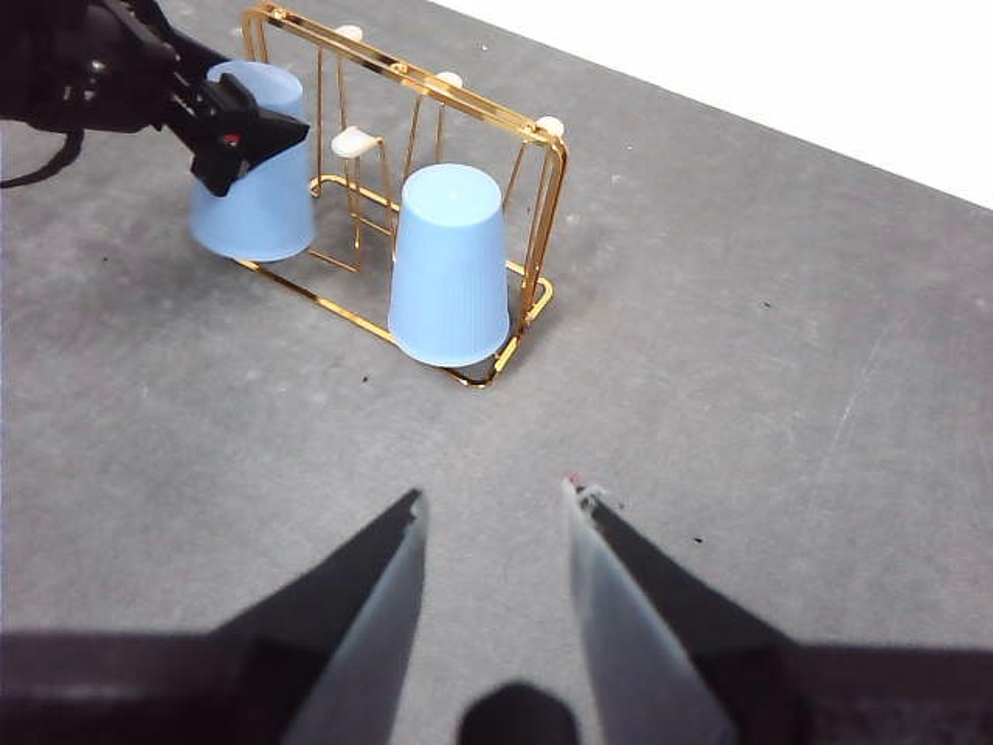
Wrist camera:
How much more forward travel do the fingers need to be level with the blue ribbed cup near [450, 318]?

About 11.4 inches, forward only.

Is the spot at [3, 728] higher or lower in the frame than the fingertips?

The spot at [3, 728] is lower in the frame.

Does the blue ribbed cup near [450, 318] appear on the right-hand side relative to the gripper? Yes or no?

No.

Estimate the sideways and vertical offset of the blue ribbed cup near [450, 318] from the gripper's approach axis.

Go 1.4 inches to the left and 2.0 inches down.

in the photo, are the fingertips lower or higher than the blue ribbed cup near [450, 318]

In the photo, the fingertips appear lower than the blue ribbed cup near [450, 318].

